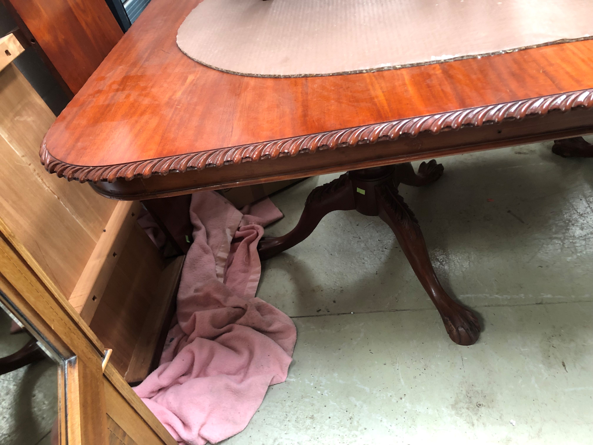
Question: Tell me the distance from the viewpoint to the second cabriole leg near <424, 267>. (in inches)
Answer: Depth: 45.0 in.

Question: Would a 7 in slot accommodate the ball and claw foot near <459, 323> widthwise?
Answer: yes

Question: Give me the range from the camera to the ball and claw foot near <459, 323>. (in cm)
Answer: The camera is 108.6 cm from the ball and claw foot near <459, 323>.

